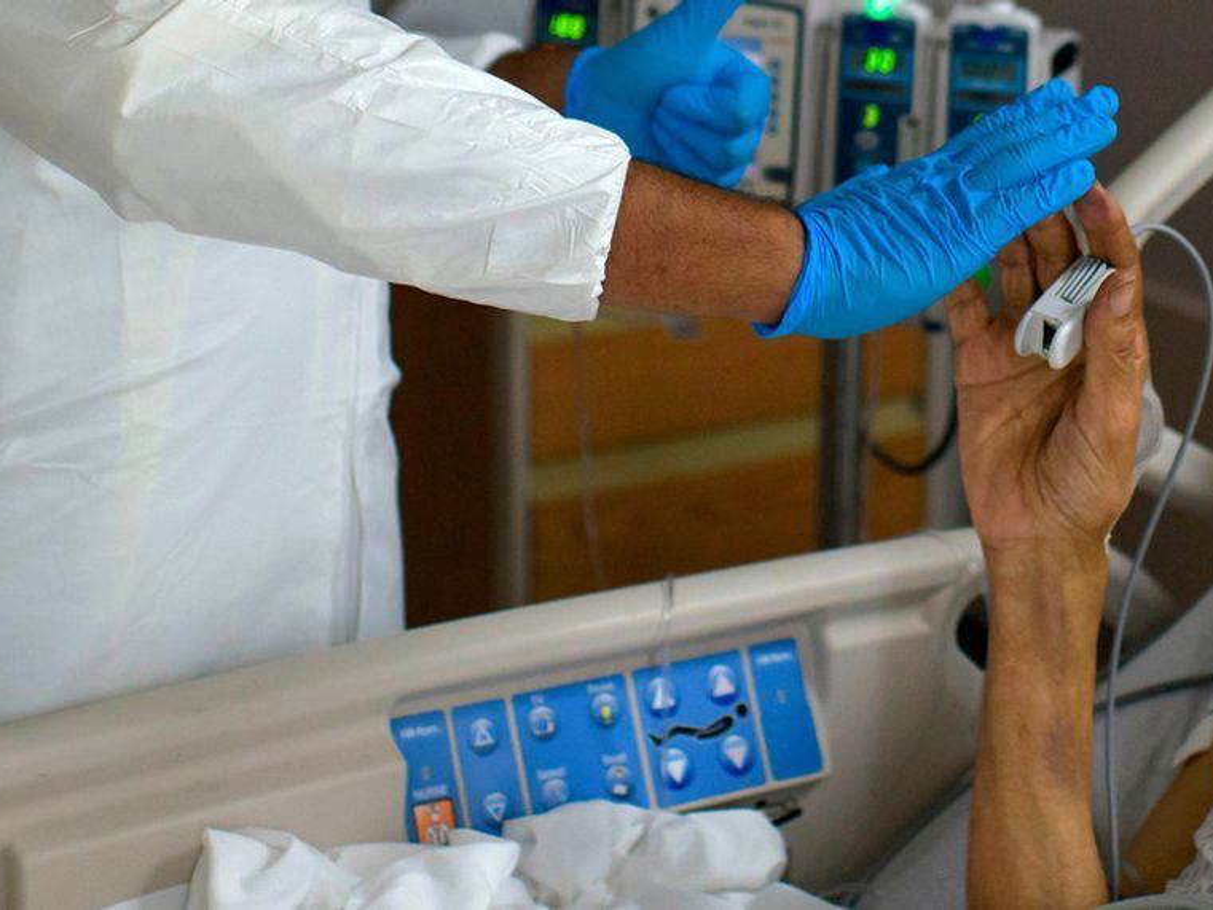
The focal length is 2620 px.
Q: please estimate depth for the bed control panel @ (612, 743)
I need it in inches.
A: Maybe 54.1 in.
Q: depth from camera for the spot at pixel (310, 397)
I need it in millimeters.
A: It's 1366 mm away.
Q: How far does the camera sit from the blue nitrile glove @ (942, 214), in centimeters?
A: Around 128.3 cm.
